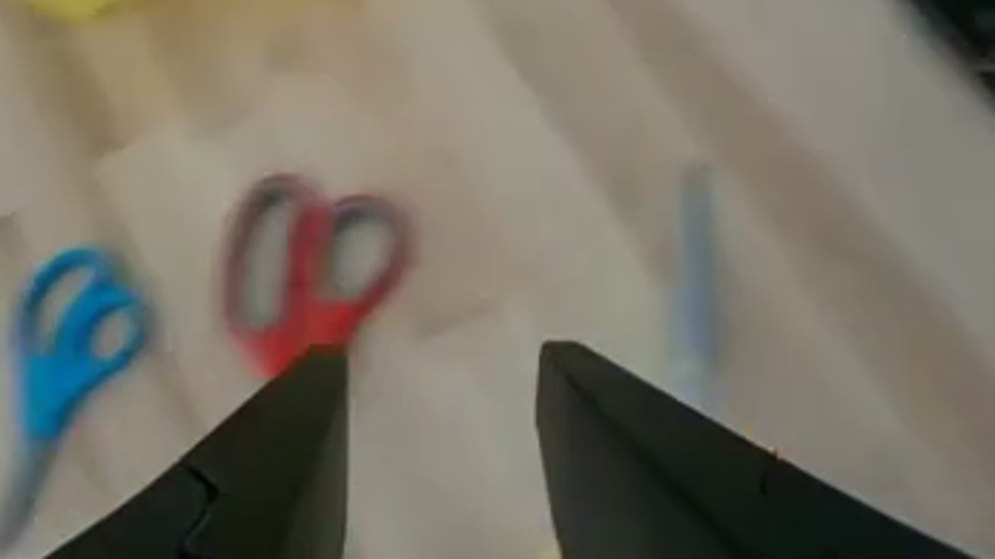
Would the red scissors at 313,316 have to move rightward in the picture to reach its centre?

Yes

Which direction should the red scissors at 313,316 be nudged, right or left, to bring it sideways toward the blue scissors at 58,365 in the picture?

Left

